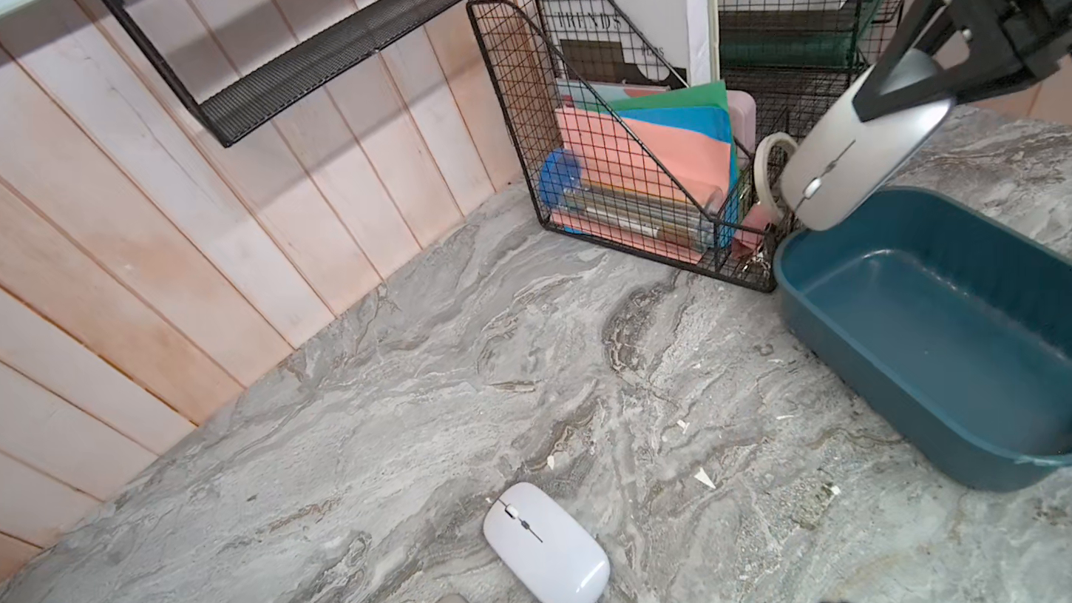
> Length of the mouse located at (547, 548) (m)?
0.108 metres.
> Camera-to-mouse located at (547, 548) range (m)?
0.367 metres.
